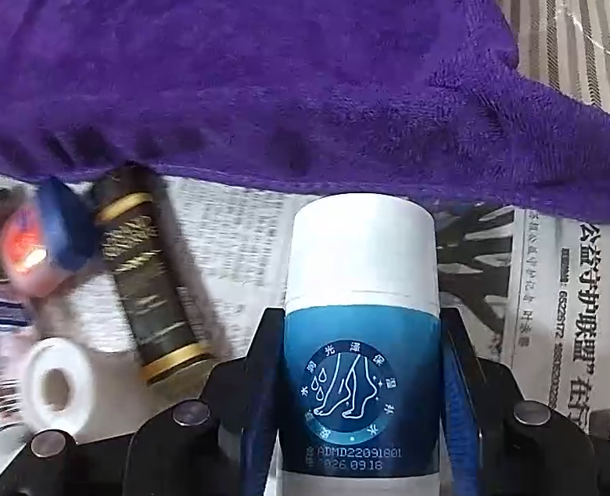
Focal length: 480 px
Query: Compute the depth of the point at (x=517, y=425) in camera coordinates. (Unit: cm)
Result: 7.0 cm
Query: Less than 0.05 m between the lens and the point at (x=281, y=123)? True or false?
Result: false
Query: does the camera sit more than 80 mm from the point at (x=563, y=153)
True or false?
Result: true
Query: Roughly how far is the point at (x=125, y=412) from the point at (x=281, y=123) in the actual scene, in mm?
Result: 93 mm
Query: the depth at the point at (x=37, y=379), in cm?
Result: 11.9 cm
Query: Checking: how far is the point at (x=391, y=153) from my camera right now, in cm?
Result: 12.8 cm
